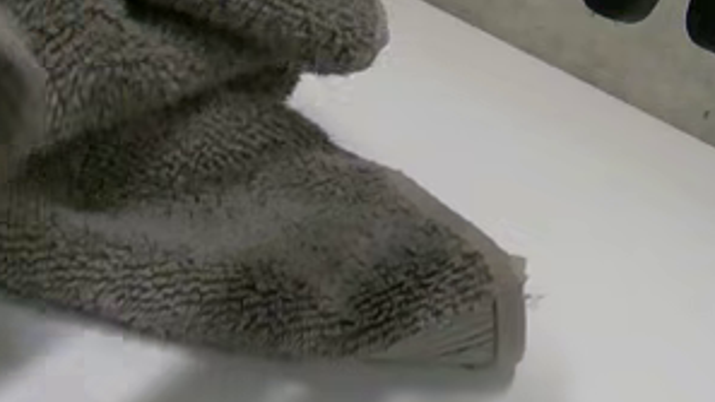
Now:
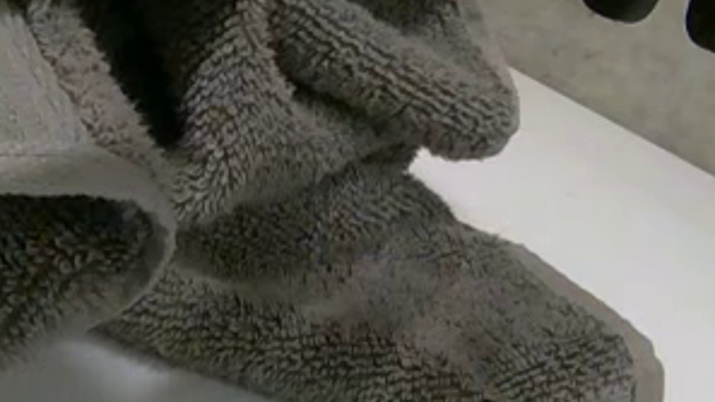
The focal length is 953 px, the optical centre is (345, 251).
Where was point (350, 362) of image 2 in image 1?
[202, 287]
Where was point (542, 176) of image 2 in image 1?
[449, 109]
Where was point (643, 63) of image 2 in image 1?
out of view
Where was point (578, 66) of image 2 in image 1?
out of view
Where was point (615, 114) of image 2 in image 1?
[532, 47]
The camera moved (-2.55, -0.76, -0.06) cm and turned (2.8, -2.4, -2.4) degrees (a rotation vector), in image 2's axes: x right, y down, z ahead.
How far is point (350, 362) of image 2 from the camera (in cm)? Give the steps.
In image 1: (202, 287)
Lens distortion: small
Corrected for the turn = (202, 287) rotated by (-2.8, 2.4, 2.4) degrees = (240, 328)
Parallax in x = 240 − 350 = -110 px
Pixels from centre = 240 − 345 = -105 px
Depth = (focal length × move right − pixels from centre × move ahead) / parallax = (953 × (-2.55) − (-105) × (-0.06)) / (-110) = (-2430.15 − 6.3) / (-110) = -2436.45 / (-110) = 22.1 cm
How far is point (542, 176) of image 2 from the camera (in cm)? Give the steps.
In image 1: (449, 109)
Lens distortion: small
Corrected for the turn = (449, 109) rotated by (-2.8, 2.4, 2.4) degrees = (494, 161)
Parallax in x = 494 − 542 = -48 px
Pixels from centre = 494 − 345 = 149 px
Depth = (focal length × move right − pixels from centre × move ahead) / parallax = (953 × (-2.55) − 149 × (-0.06)) / (-48) = (-2430.15 − (-8.94)) / (-48) = -2421.21 / (-48) = 50.4 cm
